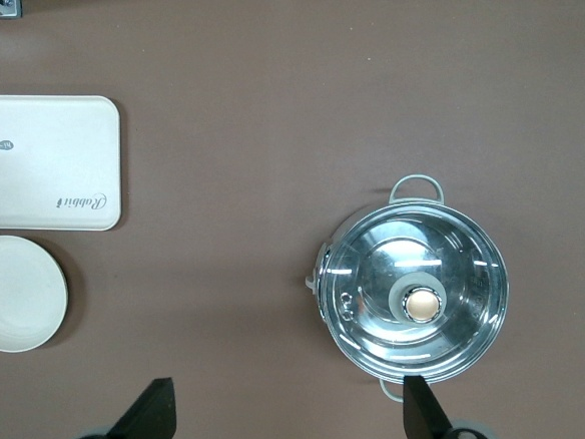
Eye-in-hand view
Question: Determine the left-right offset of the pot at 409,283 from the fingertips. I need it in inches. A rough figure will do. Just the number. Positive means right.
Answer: +5

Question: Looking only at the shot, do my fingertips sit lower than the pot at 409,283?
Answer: yes

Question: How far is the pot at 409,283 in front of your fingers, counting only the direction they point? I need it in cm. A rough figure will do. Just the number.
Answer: 30

